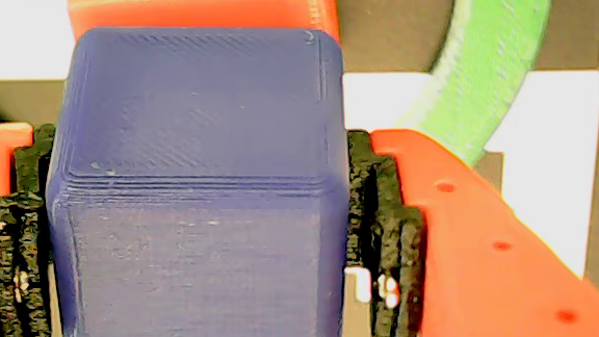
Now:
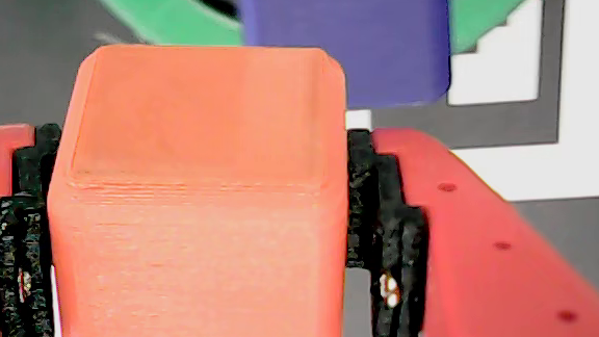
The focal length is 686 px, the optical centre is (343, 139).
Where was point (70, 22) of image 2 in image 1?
out of view
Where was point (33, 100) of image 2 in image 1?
out of view
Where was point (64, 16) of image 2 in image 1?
out of view
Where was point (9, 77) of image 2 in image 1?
out of view
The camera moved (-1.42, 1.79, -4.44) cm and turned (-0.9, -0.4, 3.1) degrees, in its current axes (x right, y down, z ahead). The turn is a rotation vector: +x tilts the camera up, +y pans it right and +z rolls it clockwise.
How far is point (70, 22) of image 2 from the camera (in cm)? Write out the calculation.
Same point in image 1: out of view, so can't triangulate
Estimated depth ≈ 12.3 cm
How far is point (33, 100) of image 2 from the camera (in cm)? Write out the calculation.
Same point in image 1: out of view, so can't triangulate
Estimated depth ≈ 12.9 cm
